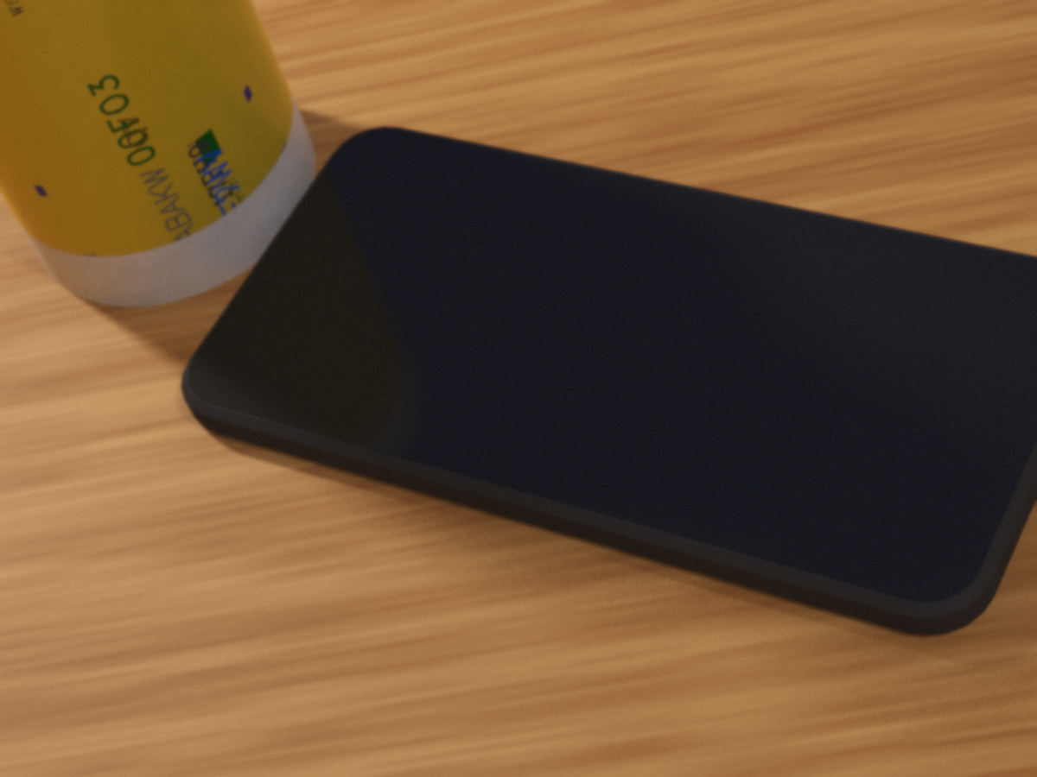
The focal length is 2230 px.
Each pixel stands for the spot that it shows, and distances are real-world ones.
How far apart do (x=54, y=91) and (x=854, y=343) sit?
14.6cm

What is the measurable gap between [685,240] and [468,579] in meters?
0.075

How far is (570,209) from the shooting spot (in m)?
0.415

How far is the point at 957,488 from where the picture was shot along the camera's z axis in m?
0.356

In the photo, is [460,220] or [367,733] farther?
[460,220]

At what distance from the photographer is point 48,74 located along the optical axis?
390 mm

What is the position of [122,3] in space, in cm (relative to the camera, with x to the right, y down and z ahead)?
(-6.8, -6.7, 38.6)

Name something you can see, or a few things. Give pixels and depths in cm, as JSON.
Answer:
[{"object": "phone", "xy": [648, 370], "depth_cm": 38.6}]

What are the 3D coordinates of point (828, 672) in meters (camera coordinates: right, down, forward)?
(0.049, 0.045, 0.350)

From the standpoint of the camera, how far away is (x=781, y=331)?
0.385 metres

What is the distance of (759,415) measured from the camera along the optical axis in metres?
0.375

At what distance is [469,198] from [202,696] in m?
0.109

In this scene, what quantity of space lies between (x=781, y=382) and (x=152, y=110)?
0.405 feet

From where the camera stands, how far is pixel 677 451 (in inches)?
14.72

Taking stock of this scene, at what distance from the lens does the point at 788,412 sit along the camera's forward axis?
14.71 inches

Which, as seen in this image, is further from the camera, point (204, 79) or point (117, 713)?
point (204, 79)

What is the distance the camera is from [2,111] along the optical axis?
39.9 centimetres

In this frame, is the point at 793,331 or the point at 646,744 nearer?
the point at 646,744
